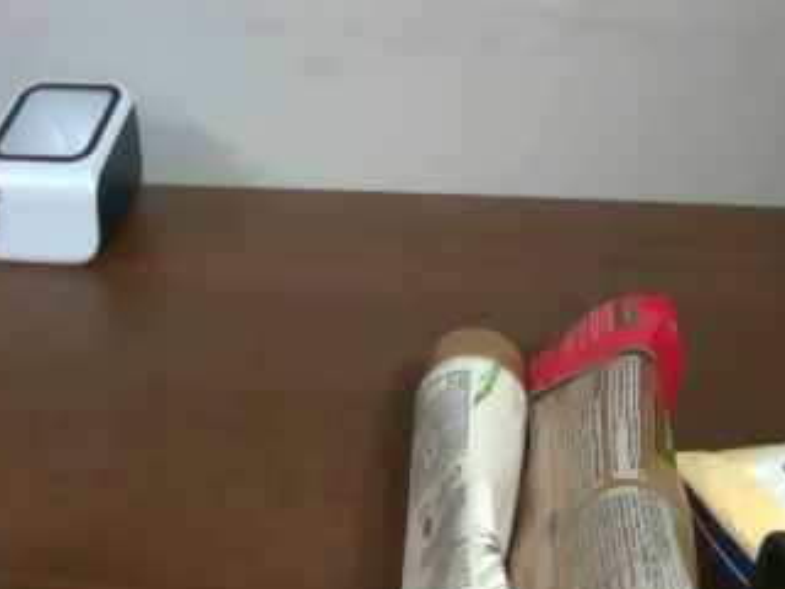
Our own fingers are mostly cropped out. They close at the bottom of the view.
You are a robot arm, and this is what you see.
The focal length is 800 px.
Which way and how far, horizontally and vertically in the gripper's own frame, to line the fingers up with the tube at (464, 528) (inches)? It's 1.3 in to the right and 4.1 in down in the gripper's frame.
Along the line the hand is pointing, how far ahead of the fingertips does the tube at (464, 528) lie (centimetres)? 12.4 cm from the fingertips.
